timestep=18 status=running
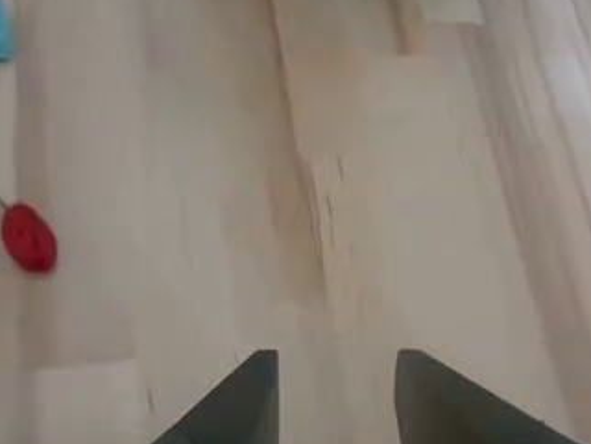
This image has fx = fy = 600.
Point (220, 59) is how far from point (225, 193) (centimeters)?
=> Straight line: 8.0 cm.
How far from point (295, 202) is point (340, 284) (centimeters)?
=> About 4.8 cm apart.
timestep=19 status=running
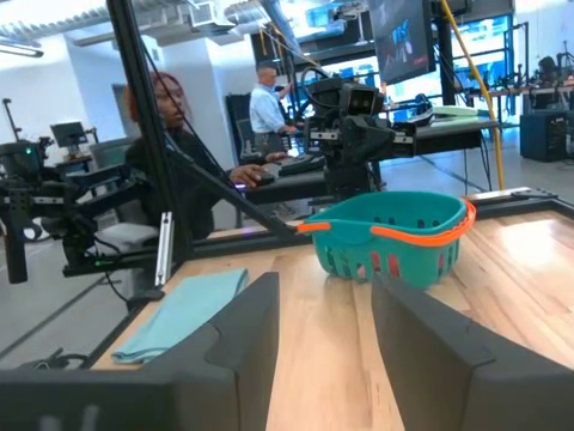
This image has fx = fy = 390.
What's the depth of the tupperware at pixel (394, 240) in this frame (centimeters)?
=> Depth: 48.7 cm.
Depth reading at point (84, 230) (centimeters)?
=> The camera is 84.0 cm from point (84, 230).
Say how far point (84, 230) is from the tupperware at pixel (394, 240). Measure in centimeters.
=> Estimated: 67.3 cm.
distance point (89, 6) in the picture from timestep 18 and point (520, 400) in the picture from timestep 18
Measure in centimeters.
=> It comes to 30.3 cm.
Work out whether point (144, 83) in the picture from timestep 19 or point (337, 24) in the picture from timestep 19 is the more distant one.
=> It would be point (337, 24) in the picture from timestep 19.
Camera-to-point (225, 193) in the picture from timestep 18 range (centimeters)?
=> It's about 30.1 cm away.
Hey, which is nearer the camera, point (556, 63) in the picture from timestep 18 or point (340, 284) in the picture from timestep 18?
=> Point (340, 284) in the picture from timestep 18 sits closer.
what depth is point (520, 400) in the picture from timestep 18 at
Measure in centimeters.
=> About 28.9 cm from the camera.
